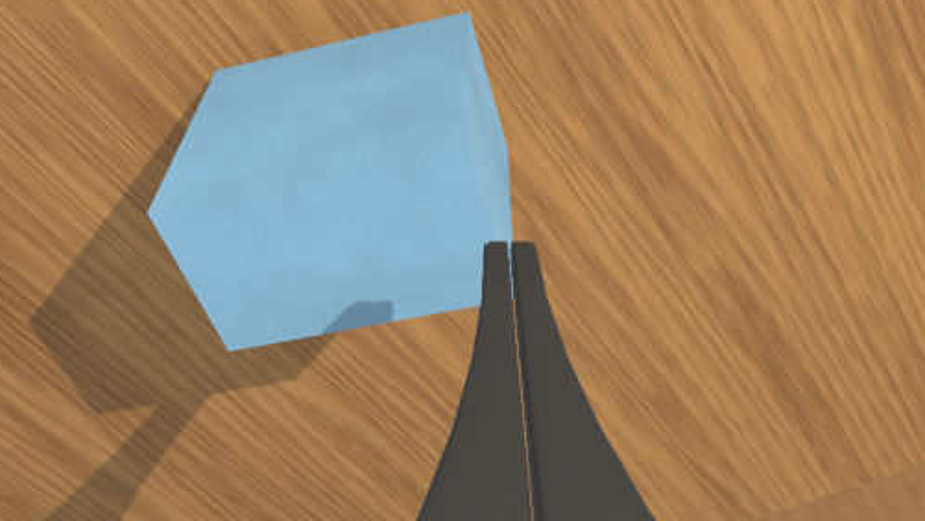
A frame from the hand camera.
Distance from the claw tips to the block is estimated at 4 cm.
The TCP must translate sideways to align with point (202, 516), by 10 cm left.
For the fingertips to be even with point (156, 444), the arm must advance 8 cm.
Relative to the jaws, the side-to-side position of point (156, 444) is 11 cm left.
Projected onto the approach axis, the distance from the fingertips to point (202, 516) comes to 8 cm.
